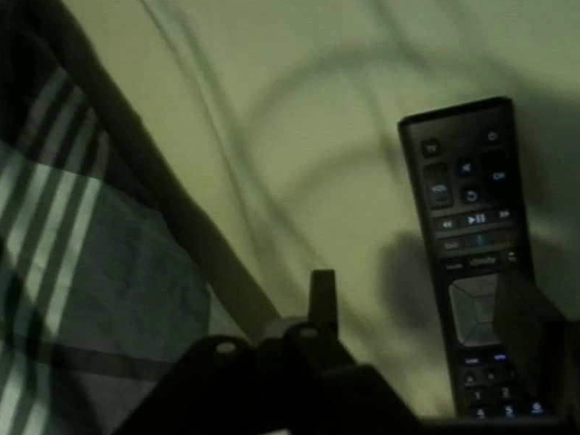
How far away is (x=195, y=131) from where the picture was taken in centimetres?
29.7

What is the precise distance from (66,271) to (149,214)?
0.157 feet

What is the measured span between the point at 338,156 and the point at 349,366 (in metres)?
0.181

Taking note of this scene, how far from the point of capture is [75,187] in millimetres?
241

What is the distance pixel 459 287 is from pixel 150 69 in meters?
0.202

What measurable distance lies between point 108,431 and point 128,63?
0.642 feet

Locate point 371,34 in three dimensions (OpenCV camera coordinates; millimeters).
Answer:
(41, -91, 268)

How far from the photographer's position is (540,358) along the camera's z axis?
13.0 cm

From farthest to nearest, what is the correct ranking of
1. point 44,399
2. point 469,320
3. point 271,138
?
point 271,138 → point 469,320 → point 44,399

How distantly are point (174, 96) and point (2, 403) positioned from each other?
6.82 inches

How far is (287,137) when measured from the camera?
0.922ft

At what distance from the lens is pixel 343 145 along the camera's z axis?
0.273 metres

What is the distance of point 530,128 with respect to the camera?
0.254 meters

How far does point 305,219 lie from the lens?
0.926ft

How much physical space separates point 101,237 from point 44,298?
34mm

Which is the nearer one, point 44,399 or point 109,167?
point 44,399

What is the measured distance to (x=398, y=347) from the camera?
273 millimetres

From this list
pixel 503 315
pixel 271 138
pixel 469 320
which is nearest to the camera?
pixel 503 315

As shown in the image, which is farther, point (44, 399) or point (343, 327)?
point (343, 327)

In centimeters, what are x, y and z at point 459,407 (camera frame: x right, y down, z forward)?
(8.3, 9.3, 25.5)

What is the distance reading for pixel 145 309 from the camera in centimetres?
23.3

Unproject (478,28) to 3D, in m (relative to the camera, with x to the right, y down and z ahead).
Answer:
(0.092, -0.092, 0.259)
